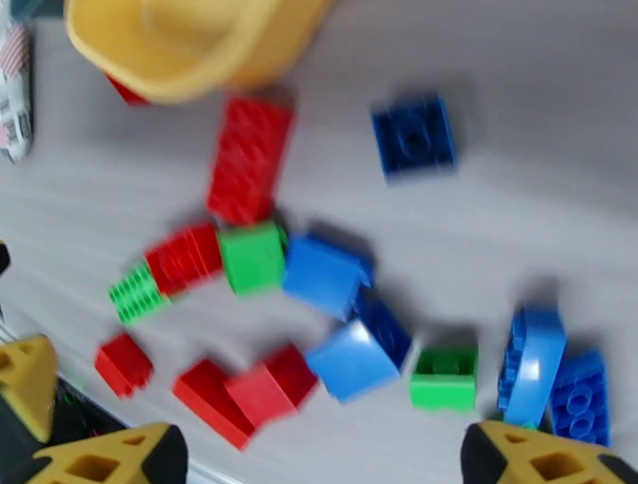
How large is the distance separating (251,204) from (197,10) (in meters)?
0.131

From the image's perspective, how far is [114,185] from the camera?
0.271m

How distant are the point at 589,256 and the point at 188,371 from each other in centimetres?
24.8

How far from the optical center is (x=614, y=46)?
0.415 feet

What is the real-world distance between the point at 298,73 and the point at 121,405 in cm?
34.4

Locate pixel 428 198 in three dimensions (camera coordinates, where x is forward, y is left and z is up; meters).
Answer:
(0.183, -0.051, 0.021)

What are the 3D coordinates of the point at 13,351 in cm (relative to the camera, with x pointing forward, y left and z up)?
(11.3, 11.8, -4.1)

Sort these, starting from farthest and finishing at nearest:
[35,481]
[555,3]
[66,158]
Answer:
[66,158], [555,3], [35,481]

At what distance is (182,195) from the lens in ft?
0.798

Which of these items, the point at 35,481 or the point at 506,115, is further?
the point at 506,115

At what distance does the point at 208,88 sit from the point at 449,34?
0.449 feet

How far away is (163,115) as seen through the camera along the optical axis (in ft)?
0.778

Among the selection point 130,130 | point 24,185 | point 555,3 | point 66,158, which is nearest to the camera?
point 555,3

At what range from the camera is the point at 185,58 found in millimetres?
212

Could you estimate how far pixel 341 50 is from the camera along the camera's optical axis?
0.183 meters

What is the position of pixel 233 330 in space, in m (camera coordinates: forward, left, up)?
(0.249, 0.055, -0.056)

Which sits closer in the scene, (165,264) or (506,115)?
(506,115)

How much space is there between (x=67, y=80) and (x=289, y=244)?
0.263 metres

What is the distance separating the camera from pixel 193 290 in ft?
0.839

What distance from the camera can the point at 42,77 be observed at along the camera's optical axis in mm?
298

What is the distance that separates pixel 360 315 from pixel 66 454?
0.486 feet

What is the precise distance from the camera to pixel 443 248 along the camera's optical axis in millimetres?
185

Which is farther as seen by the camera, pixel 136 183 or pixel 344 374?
pixel 136 183
